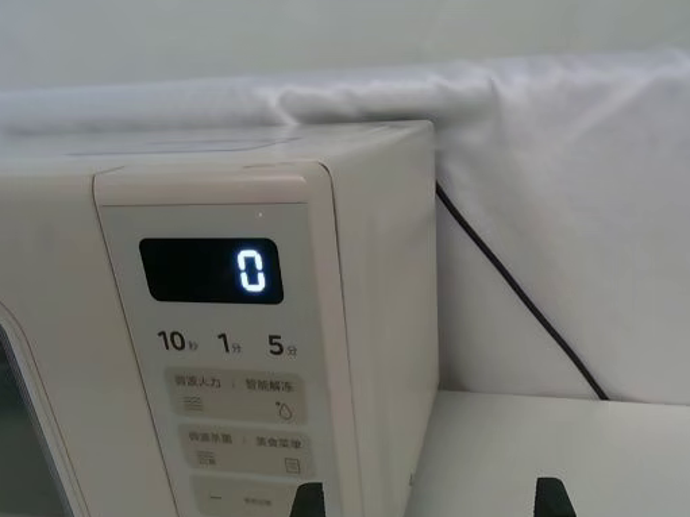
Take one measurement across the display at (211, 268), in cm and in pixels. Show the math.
Real size ~ 2.3 cm
Edges: (211, 239), (211, 301)
Size in the image = 301 - 239 = 62 px
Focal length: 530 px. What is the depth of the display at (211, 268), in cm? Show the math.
Distance from the camera = focal length * real size / size in the image = 530 * 2.3 / 62 = 19.7 cm
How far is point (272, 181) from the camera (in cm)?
17.0
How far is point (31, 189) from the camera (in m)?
0.186
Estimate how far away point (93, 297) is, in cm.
19.9
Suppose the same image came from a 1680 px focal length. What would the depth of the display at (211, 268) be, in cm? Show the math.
Distance from the camera = focal length * real size / size in the image = 1680 * 2.3 / 62 = 62.3 cm
